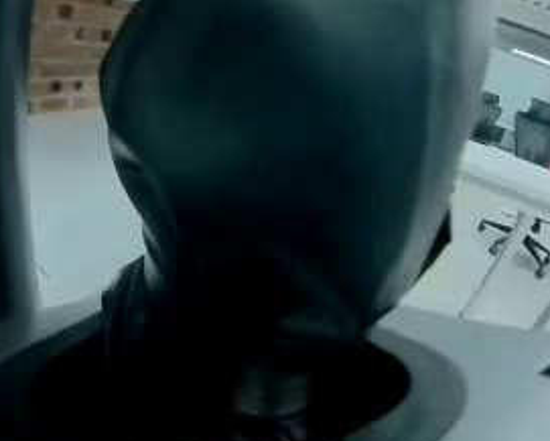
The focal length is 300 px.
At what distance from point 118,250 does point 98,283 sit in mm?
66

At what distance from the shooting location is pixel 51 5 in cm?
56.7

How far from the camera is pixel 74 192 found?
1.530 feet

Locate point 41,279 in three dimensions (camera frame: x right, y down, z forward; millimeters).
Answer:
(-262, 82, 297)

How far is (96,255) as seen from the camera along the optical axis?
381 mm

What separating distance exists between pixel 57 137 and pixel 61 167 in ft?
0.586

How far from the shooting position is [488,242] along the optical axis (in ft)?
7.728

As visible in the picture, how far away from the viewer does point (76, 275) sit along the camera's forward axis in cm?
33.8

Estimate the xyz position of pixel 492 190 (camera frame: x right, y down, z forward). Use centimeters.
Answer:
(56.3, -5.3, 74.2)

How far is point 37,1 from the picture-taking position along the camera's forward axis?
20.59 inches

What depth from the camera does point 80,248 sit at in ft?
1.225

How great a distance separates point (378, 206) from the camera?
0.076 metres

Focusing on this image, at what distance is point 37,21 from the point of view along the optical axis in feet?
1.829

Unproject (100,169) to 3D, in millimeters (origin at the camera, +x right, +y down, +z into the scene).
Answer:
(-357, -93, 559)

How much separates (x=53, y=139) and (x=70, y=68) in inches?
12.87
